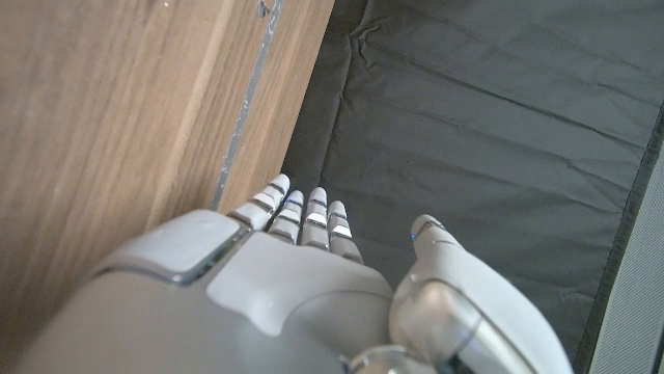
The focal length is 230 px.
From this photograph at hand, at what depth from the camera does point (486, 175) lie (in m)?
0.531

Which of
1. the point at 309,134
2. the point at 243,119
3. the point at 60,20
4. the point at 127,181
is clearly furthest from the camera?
the point at 309,134

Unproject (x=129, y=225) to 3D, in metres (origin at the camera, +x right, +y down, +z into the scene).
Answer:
(-0.120, 0.017, 0.134)

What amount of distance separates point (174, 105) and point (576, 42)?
0.821 meters

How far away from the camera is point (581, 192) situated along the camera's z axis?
1.803 feet

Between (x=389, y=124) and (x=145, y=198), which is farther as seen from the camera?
(x=389, y=124)

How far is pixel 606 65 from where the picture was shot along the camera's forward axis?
1.791ft

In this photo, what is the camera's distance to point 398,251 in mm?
522

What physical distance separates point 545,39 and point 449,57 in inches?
9.20

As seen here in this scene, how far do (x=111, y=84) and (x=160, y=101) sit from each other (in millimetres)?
28

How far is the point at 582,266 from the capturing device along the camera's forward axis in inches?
21.95

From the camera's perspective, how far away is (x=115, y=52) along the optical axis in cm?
9.7

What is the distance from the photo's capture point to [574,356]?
565 mm

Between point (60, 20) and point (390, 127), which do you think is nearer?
point (60, 20)

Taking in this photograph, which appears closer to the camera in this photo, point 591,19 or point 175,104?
point 175,104

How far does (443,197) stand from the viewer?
0.525 metres

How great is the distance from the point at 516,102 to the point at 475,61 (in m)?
0.128

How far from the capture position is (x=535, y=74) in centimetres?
53.4

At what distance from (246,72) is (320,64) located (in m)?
0.330

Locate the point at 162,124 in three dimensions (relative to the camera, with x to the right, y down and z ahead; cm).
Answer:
(-10.1, -3.8, 13.4)

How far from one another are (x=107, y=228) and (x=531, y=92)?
74.4cm

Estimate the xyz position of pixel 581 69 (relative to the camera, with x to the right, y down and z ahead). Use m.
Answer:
(0.576, -0.273, 0.541)

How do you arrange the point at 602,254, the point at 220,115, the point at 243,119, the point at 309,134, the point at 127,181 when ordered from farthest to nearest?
the point at 602,254, the point at 309,134, the point at 243,119, the point at 220,115, the point at 127,181
